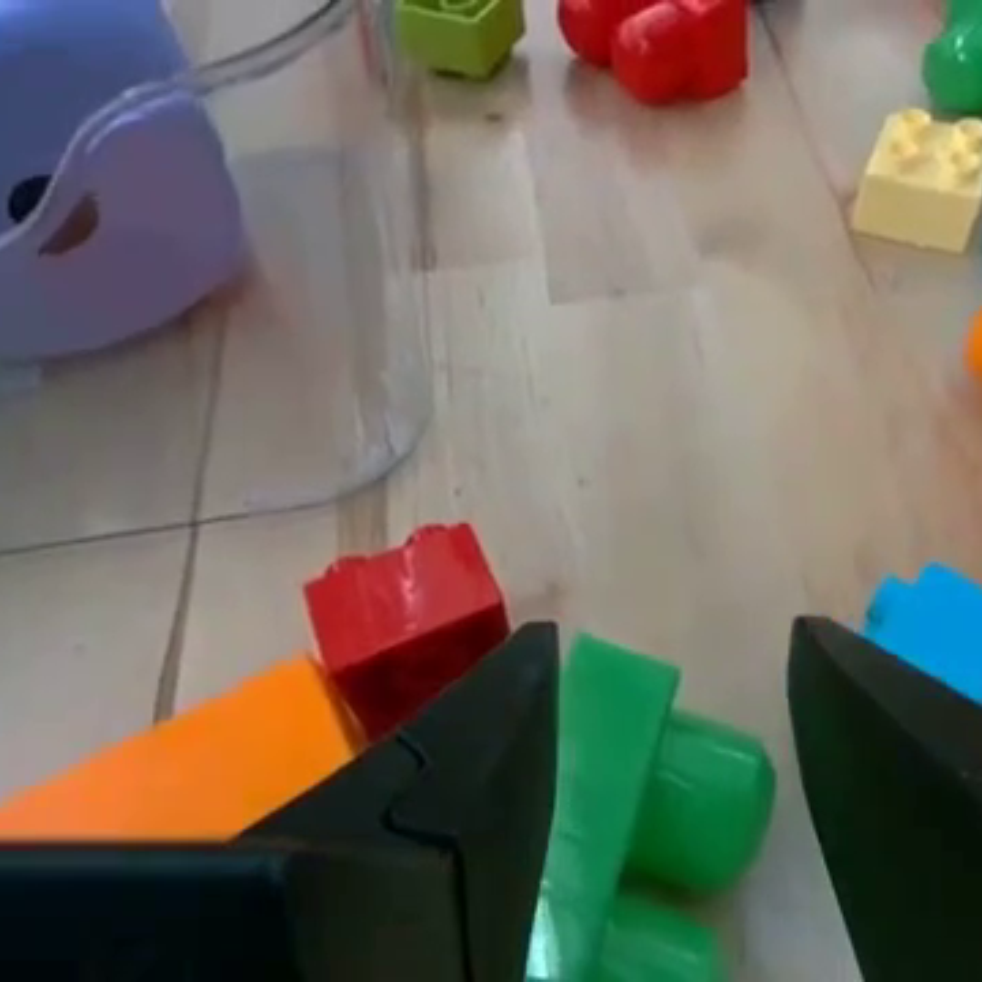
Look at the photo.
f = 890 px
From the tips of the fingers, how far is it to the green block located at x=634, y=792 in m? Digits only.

0.03

